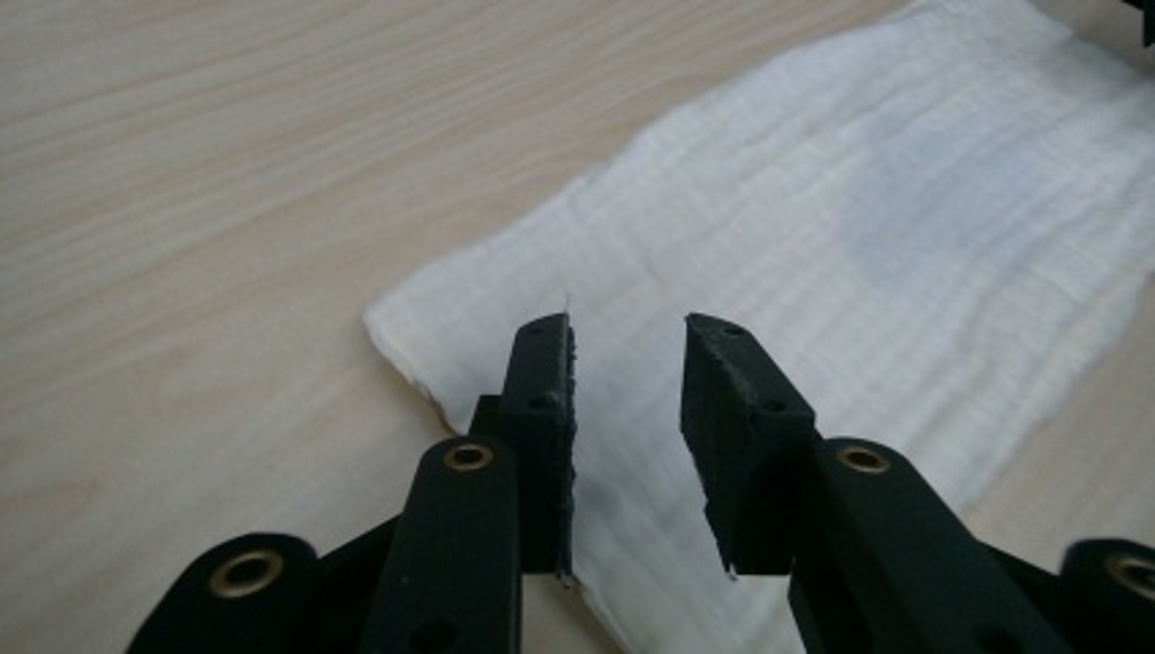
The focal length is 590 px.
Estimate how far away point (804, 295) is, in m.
0.177
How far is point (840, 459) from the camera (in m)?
0.070
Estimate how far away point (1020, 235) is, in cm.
19.7
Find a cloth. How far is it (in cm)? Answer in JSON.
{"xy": [883, 205], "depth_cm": 20.0}
